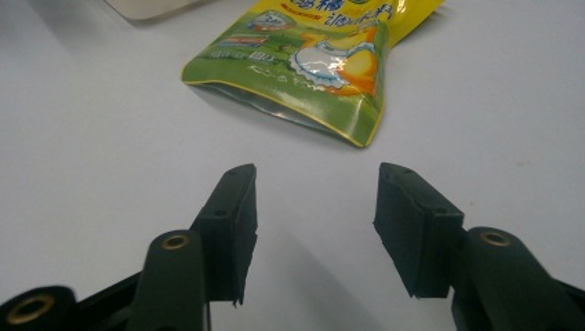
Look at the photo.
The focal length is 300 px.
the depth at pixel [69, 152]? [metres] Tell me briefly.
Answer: The z-distance from the camera to pixel [69, 152] is 0.182 m.
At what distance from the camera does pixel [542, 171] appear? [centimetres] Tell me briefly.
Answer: Looking through the camera, pixel [542, 171] is about 16.1 cm away.
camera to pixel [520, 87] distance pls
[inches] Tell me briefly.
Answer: Pixel [520, 87] has a depth from the camera of 8.0 in.
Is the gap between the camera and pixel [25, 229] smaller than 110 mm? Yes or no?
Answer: no
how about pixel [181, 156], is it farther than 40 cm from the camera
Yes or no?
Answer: no
